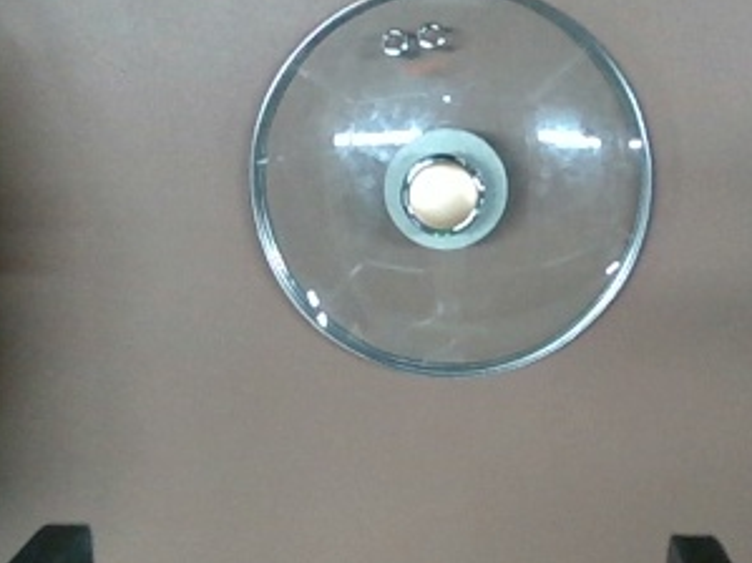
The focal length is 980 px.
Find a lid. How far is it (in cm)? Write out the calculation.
Location: (453, 159)
Opposite edges: (252, 177), (650, 177)
Size in pixels = 650 − 252 = 398 px
True size ≈ 23.9 cm
Depth = focal length × true size / size in pixels = 980 × 23.9 / 398 = 58.8 cm
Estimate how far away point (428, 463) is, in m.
0.619
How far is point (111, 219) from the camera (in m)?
0.603
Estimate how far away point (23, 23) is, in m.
0.585
